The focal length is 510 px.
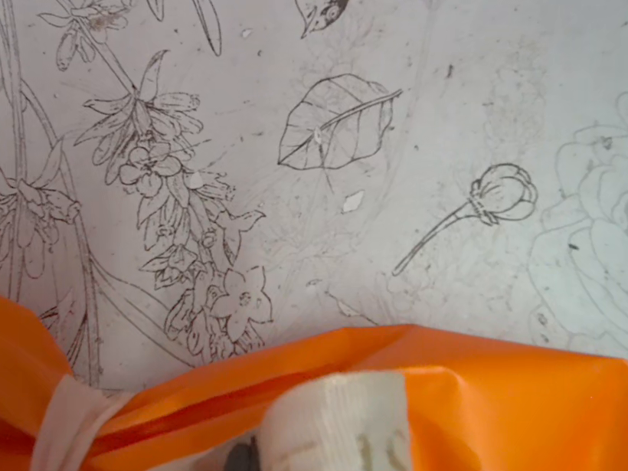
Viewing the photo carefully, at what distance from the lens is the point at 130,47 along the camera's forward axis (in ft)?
0.63

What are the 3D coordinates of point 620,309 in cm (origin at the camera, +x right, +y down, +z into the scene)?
(9.2, 2.0, 17.1)

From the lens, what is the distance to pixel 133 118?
18.6cm

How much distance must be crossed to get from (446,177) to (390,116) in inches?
1.11

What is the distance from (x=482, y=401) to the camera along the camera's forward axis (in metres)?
0.12

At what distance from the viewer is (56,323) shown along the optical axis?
16.8 cm

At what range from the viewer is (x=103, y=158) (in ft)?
0.60

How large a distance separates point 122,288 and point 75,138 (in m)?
0.06

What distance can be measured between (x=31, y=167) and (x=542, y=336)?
0.18 m

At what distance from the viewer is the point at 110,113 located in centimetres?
18.6

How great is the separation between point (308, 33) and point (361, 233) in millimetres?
77

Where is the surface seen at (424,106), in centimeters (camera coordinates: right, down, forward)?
(3.8, -4.4, 18.7)

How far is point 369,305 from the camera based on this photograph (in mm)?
170

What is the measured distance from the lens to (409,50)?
0.19 meters

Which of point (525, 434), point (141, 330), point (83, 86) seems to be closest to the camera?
point (525, 434)

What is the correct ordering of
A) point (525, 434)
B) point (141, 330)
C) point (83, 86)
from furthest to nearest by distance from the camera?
1. point (83, 86)
2. point (141, 330)
3. point (525, 434)

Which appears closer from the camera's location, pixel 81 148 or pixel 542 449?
pixel 542 449

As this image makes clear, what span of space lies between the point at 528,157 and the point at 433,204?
0.118 feet

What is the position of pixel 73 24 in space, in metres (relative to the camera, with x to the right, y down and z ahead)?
(-0.100, -0.082, 0.196)

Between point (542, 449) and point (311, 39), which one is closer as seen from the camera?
point (542, 449)

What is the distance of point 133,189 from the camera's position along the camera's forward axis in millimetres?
179

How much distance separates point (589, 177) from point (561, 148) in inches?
0.48

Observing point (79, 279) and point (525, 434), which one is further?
point (79, 279)
